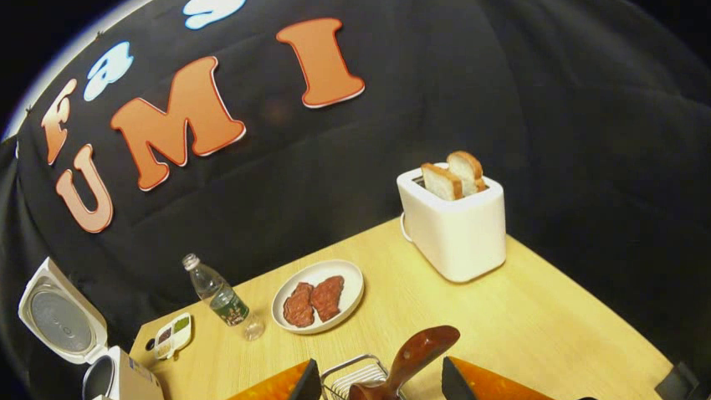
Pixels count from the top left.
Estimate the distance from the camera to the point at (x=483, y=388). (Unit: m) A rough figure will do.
0.08 m
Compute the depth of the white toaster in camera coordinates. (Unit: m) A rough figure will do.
0.35 m
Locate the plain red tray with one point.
I can't tell, because I don't see any plain red tray.
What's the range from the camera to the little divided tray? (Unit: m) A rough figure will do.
0.52 m
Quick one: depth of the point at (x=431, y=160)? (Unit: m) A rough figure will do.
0.79 m
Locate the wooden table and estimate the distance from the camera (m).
(x=548, y=324), 0.26 m
